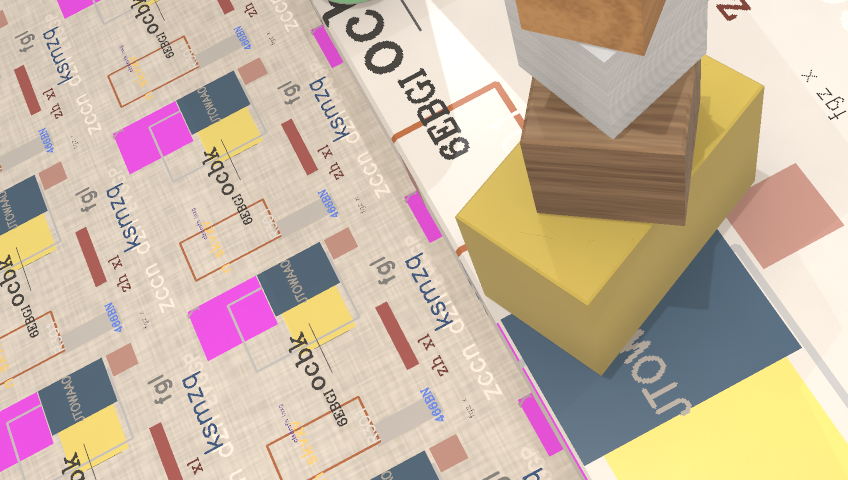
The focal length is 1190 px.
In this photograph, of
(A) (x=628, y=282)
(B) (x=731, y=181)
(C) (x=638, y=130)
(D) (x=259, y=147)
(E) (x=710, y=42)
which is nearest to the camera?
(C) (x=638, y=130)

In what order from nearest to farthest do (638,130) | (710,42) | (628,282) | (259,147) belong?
(638,130), (628,282), (710,42), (259,147)

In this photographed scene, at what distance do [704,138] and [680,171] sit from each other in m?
0.05

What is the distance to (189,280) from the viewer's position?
1.25 meters

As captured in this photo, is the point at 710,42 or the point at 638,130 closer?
the point at 638,130

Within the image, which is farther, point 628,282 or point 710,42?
point 710,42

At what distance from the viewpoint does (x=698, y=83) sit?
40.1 cm

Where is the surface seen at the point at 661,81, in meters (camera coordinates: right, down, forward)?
(0.073, -0.049, 0.365)

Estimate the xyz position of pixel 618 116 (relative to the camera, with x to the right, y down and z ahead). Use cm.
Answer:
(5.9, -3.7, 35.9)

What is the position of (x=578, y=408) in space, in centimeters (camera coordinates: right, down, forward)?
(6.0, 6.5, 46.1)

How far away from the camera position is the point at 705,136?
0.42 m

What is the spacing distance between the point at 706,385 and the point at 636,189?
106mm

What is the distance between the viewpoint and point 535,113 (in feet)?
1.24

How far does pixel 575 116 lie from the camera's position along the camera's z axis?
37.4 centimetres

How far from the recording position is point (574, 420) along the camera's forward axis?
45.9 centimetres

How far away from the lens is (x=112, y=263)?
4.194ft

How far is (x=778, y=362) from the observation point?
0.45 m

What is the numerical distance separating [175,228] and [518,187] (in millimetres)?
909

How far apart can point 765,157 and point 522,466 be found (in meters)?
0.65

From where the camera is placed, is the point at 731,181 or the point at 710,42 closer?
the point at 731,181

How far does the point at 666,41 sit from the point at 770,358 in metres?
0.16

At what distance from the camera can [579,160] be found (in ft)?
1.24

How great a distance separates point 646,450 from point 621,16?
19.5cm
